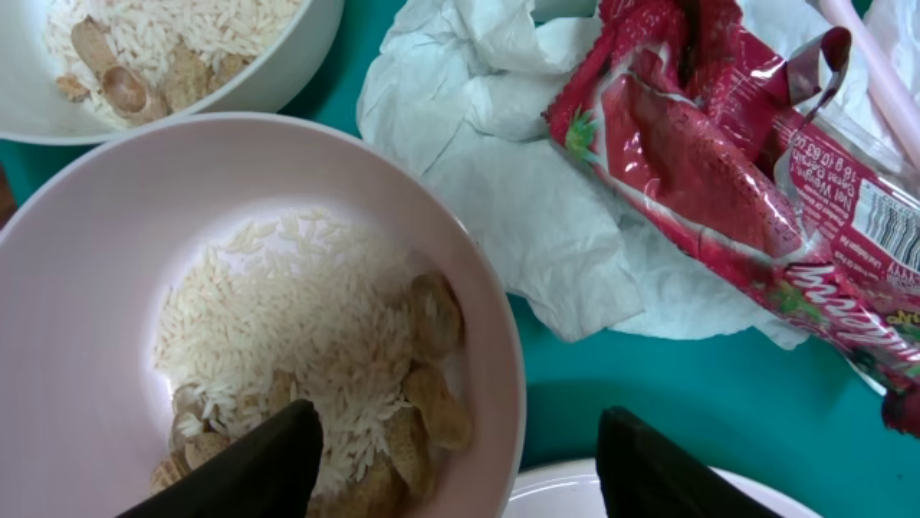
If this picture were projected onto a screen, which side would the red wrapper @ x=797, y=220 be on for the audience in front: right or left? right
Hand placement for shoving the red wrapper @ x=797, y=220 away from the gripper: right or left side of it, from the camera's view? left
